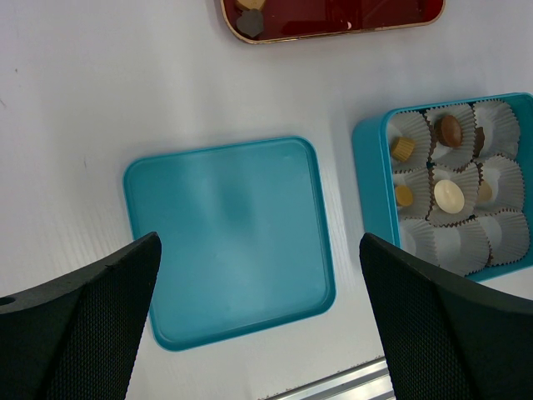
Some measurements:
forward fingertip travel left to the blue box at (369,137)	17 cm
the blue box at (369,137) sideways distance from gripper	right by 10 cm
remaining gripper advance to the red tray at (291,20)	26 cm
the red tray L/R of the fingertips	right
